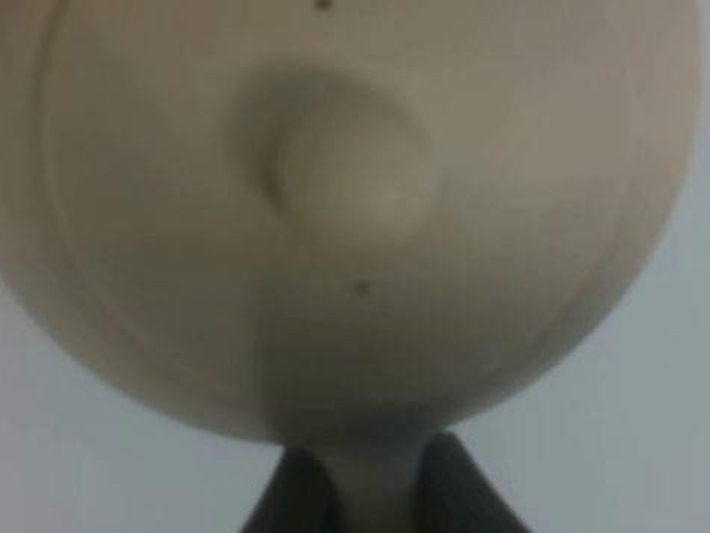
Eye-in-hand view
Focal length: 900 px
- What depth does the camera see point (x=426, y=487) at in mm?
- Close to 103 mm.
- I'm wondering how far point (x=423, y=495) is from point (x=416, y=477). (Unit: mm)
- Around 5 mm.
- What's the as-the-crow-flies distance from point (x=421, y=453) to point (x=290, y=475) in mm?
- Looks like 16 mm.
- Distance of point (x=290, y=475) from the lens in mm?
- 104 mm, roughly.
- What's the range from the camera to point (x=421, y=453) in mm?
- Its depth is about 110 mm.
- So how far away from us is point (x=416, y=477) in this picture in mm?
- I'd say 107 mm.
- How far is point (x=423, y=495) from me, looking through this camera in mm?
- Roughly 102 mm.
